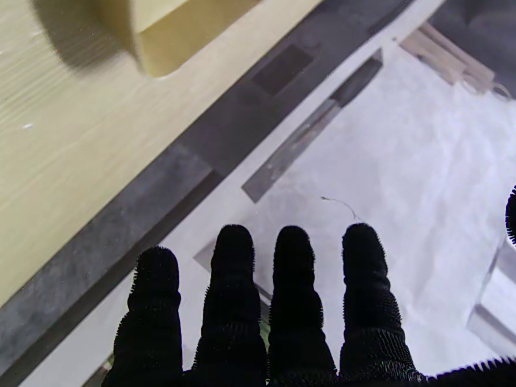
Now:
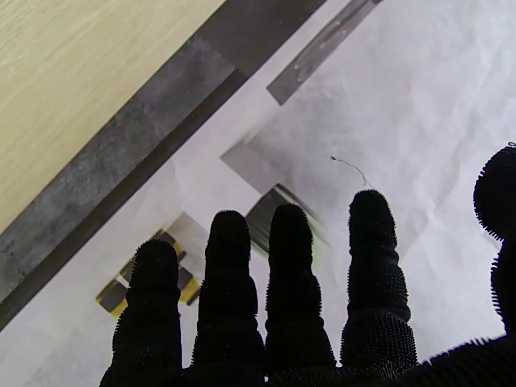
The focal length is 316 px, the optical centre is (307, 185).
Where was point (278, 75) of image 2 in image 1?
[253, 175]
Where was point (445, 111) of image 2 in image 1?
[414, 200]
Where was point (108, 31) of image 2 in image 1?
[86, 154]
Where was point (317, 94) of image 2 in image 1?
[290, 190]
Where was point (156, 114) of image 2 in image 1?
[133, 216]
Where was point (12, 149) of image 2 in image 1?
out of view
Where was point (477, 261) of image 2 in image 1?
[462, 355]
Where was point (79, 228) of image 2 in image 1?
[41, 338]
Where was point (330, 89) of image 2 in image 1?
[302, 185]
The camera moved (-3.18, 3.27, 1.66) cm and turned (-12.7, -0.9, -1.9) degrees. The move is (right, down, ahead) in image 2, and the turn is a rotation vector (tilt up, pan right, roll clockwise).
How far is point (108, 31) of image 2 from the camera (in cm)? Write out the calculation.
In image 1: (86, 154)
Lens distortion: small
Without the rotation = (86, 154) rotated by (12.7, 0.9, 1.9) degrees = (85, 74)
Shift in y = 74 − 31 = 43 px
Pixels from centre = 74 − 185 = -111 px
Depth = (focal length × move down − pixels from centre × move ahead) ÷ shift = (316 × 3.27 − (-111) × 1.66) ÷ 43 = (1033.32 − (-184.26)) ÷ 43 = 1217.58 ÷ 43 = 28.3 cm
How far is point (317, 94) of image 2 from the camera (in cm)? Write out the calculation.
In image 1: (290, 190)
Lens distortion: small
Without the rotation = (290, 190) rotated by (12.7, 0.9, 1.9) degrees = (296, 119)
Shift in y = 119 − 94 = 25 px
Pixels from centre = 119 − 185 = -66 px
Depth = (focal length × move down − pixels from centre × move ahead) ÷ shift = (316 × 3.27 − (-66) × 1.66) ÷ 25 = (1033.32 − (-109.56)) ÷ 25 = 1142.88 ÷ 25 = 45.7 cm
